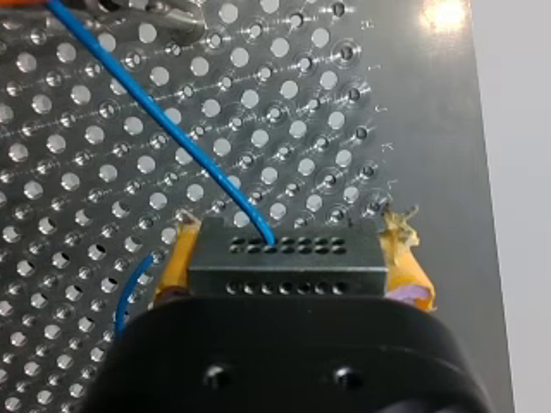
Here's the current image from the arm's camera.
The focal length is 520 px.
<question>Tell me the distance from the camera to the spot at pixel 31,281. Measure in mm. Roughly is fine. Just the number.</question>
<answer>296</answer>
<question>From the camera, how far is the spot at pixel 274,215? Measure in mm. Roughly is fine. Just the number.</question>
<answer>305</answer>
<question>How far is the spot at pixel 19,198 from where the picture was taken? Measure in mm. Roughly is fine. Just the number.</question>
<answer>282</answer>
<question>what depth is the spot at pixel 443,61 at
Measure in mm. Roughly is fine. Just the number.</question>
<answer>283</answer>
<question>Give me the range from the camera to the spot at pixel 54,245. Measure in mm. Roughly is fine. Just the number.</question>
<answer>292</answer>
